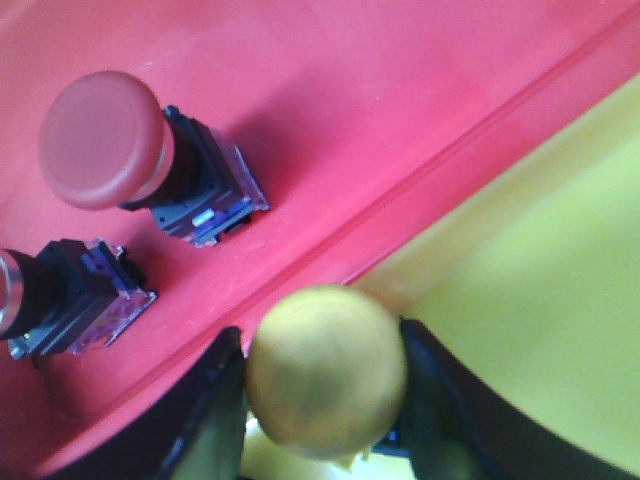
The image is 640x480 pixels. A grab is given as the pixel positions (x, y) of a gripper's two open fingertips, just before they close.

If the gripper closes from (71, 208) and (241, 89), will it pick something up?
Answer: Yes

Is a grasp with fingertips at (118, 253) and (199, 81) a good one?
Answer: Yes

